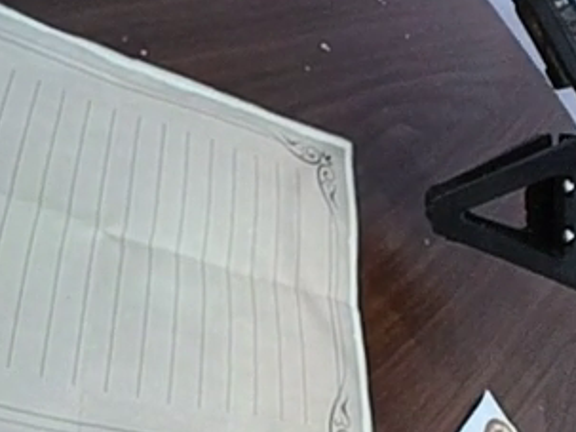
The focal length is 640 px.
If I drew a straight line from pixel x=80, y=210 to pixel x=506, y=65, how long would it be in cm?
45.8 cm

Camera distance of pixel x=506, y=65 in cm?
56.9 cm

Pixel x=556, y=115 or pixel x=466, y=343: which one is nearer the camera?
pixel x=466, y=343

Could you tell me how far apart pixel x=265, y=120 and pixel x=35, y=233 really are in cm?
14.3 cm

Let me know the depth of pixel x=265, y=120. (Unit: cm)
32.6 cm

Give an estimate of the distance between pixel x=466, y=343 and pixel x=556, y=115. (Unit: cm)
33.7 cm

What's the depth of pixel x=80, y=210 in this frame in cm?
23.8 cm

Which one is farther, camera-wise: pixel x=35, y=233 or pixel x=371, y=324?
pixel x=371, y=324

